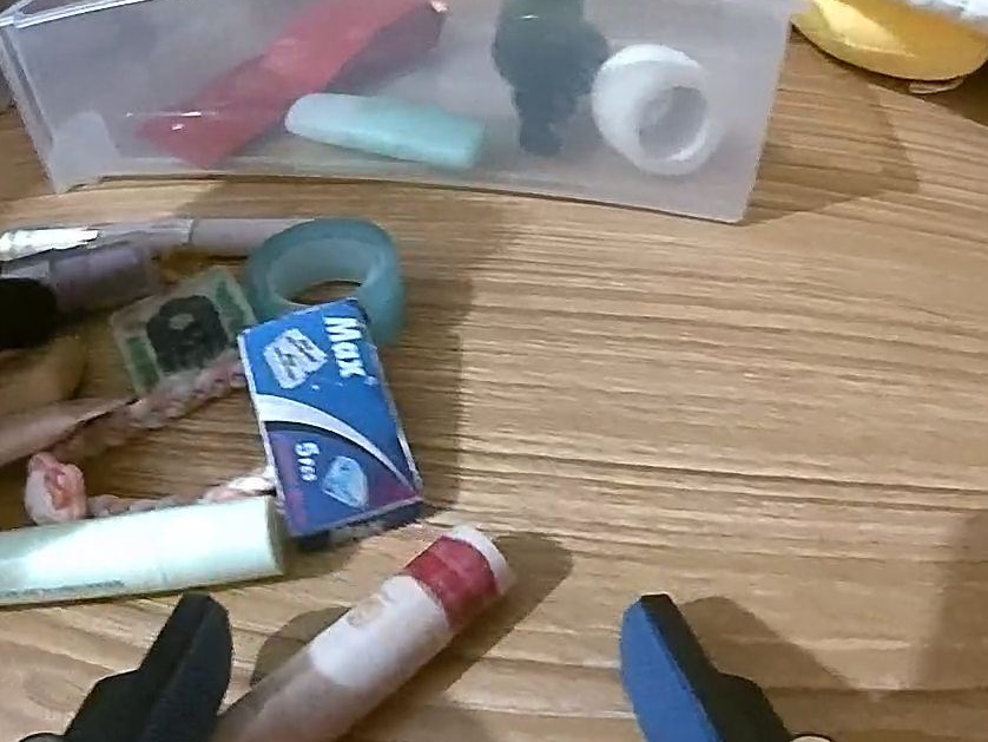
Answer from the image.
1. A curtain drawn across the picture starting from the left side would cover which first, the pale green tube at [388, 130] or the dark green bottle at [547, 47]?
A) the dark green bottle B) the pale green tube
B) the pale green tube
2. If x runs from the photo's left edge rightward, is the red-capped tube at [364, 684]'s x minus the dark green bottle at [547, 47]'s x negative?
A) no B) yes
B) yes
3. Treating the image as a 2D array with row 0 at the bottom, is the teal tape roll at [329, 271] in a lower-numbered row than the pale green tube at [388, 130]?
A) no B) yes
B) yes
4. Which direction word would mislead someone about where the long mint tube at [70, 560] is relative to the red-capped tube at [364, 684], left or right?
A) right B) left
A) right
